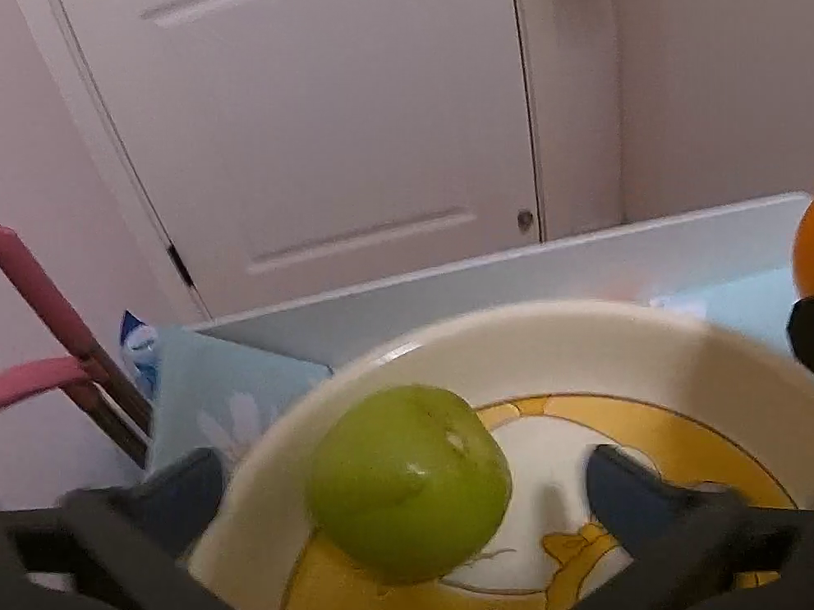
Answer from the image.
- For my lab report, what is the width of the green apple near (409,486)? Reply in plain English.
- The green apple near (409,486) has a width of 50mm.
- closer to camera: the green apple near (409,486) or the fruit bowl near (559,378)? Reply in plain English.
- The nearer to the camera, of the green apple near (409,486) and the fruit bowl near (559,378), is the green apple.
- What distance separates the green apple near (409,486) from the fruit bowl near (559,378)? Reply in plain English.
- The segment joining the green apple near (409,486) and the fruit bowl near (559,378) has a length of 83mm.
